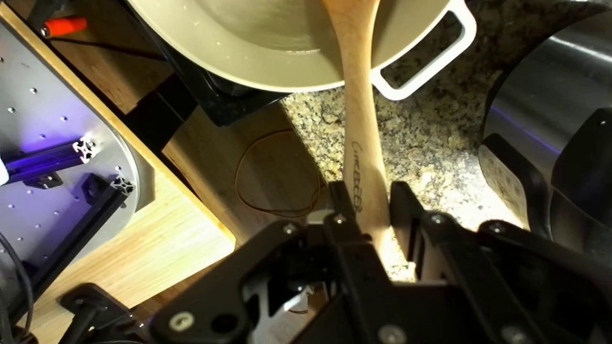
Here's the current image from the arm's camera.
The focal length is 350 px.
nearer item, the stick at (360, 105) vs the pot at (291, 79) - the stick
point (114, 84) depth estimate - 130cm
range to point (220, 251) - 52cm
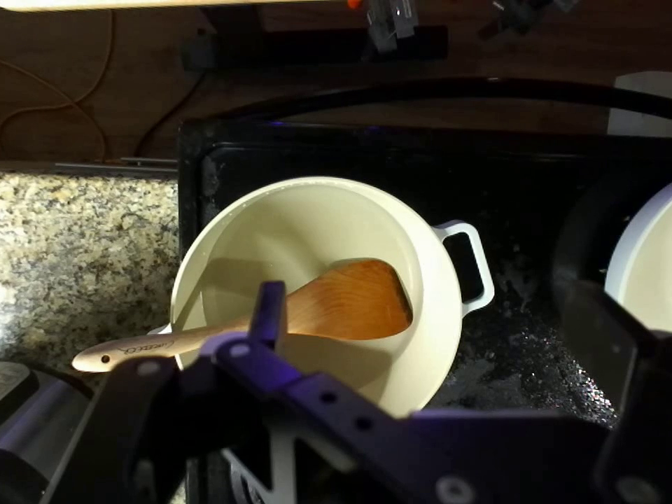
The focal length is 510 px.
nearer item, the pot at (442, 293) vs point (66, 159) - the pot at (442, 293)
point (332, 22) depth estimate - 134cm
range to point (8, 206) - 57cm
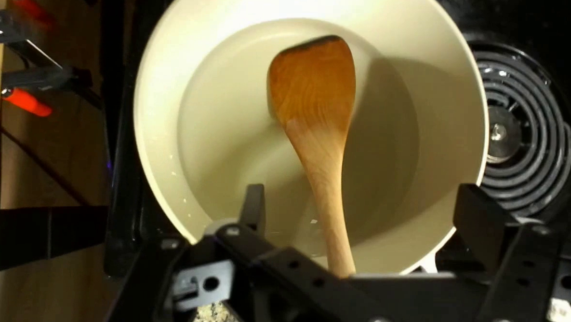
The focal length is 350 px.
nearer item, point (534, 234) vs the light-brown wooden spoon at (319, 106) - point (534, 234)
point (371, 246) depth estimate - 29cm
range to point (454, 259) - 36cm
